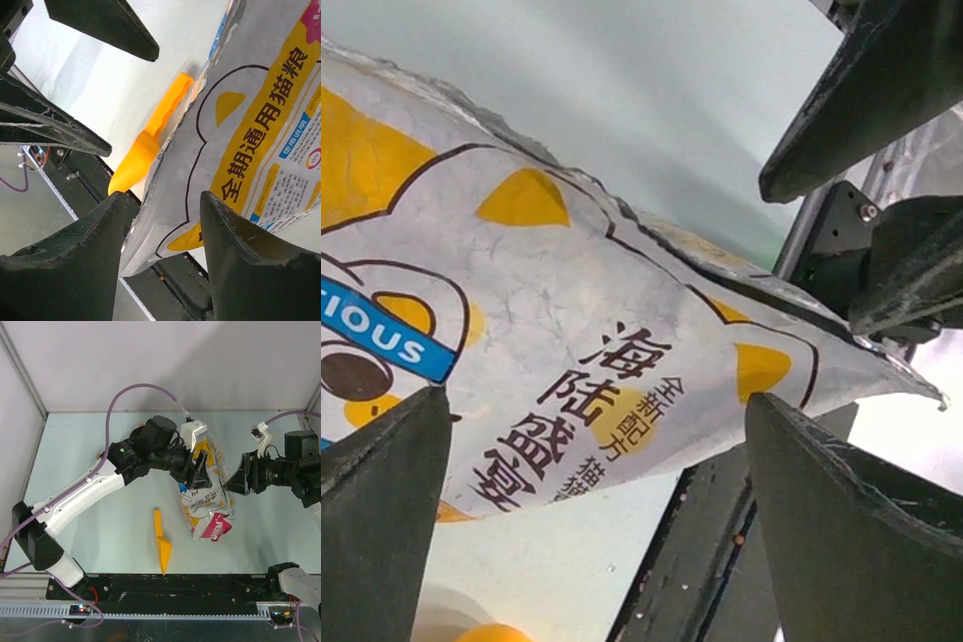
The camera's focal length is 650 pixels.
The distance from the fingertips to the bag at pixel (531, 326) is 0.049 meters.
